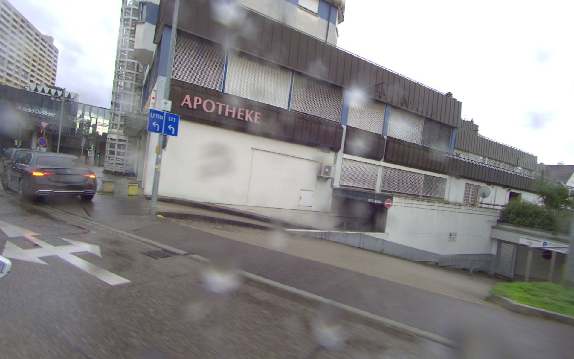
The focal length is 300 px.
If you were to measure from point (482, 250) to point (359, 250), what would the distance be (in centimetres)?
1146

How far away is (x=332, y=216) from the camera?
17.8 meters

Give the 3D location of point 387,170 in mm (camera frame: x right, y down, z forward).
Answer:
(6562, -1122, 19602)

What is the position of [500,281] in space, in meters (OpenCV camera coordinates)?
(12.07, 5.11, 16.74)

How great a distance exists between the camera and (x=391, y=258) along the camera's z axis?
37.3 feet

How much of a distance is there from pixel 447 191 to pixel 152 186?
69.5 feet

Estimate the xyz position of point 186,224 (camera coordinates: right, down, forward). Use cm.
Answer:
(-288, 100, 838)

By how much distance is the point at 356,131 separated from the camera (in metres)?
17.6

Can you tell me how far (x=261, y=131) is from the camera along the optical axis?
14.7 metres

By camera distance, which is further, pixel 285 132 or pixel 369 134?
pixel 369 134

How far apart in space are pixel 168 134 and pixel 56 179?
134 inches

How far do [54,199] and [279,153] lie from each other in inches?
379

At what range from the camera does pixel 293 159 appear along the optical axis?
16.2 meters

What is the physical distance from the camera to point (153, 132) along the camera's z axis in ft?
27.8

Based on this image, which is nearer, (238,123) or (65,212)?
(65,212)

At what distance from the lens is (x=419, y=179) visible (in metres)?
21.3

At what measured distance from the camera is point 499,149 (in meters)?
35.6

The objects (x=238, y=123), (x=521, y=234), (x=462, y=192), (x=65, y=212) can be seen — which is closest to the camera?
(x=65, y=212)

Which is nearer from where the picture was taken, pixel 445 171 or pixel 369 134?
pixel 369 134

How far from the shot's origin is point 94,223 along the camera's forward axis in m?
7.25

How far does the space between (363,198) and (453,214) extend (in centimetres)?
529

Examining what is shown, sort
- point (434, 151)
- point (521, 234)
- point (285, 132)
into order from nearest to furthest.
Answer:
point (285, 132) < point (521, 234) < point (434, 151)

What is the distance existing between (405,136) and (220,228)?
16.1 m
